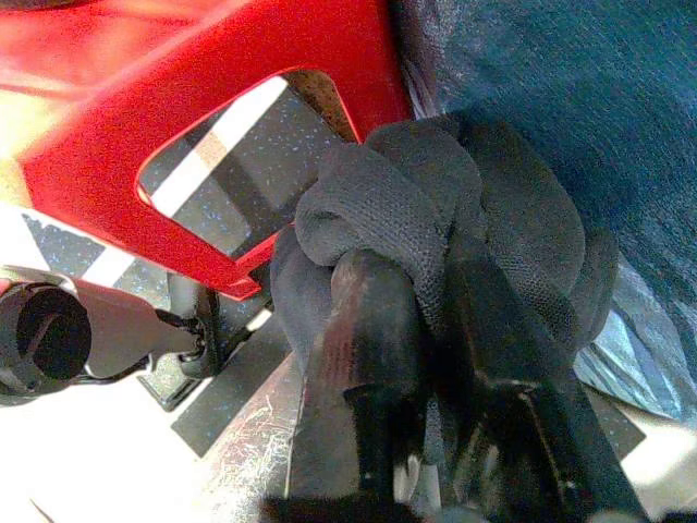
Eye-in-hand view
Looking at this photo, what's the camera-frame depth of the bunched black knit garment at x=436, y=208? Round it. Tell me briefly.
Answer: 0.09 m.
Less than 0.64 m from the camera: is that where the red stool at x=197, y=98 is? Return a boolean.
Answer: true
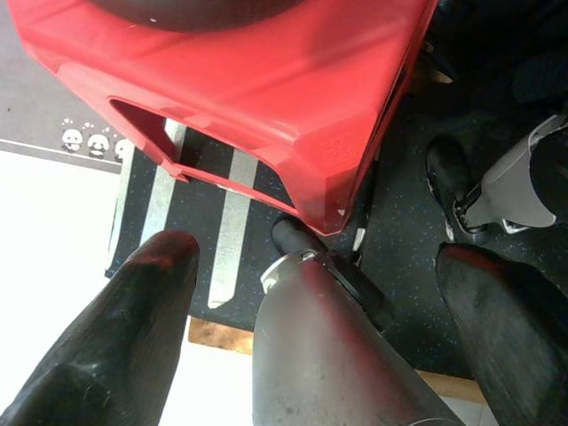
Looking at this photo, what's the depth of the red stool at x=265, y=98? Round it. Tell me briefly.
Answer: 0.21 m.
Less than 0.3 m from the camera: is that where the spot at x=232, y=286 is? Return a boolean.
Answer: false
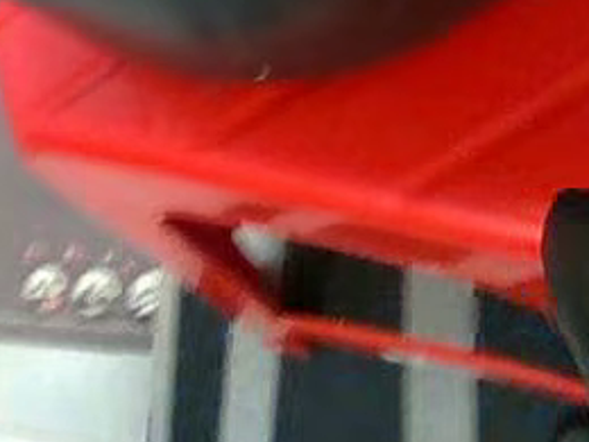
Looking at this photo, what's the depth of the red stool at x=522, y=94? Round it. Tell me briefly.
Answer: 0.27 m.
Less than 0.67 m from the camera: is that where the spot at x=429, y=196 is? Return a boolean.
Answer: true
